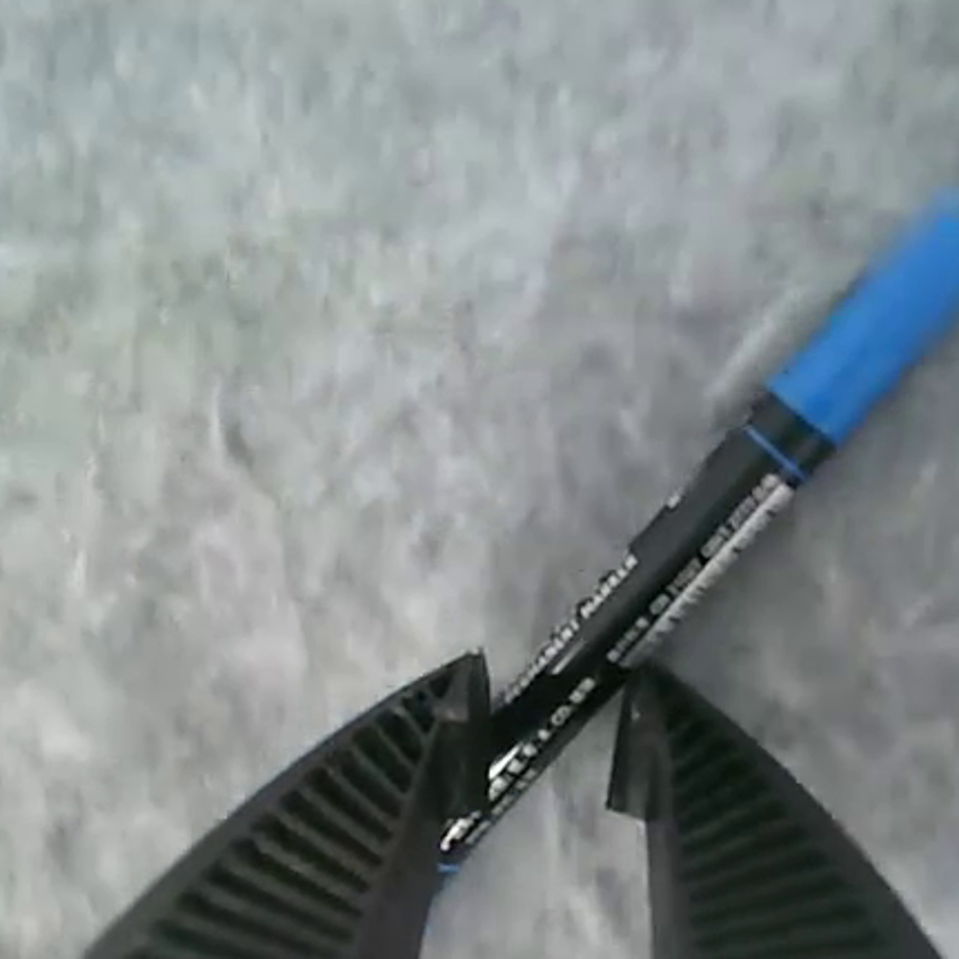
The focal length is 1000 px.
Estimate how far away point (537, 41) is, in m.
0.124
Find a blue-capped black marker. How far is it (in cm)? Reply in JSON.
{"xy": [915, 290], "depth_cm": 10.6}
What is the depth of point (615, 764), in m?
0.119
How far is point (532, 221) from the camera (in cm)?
12.6
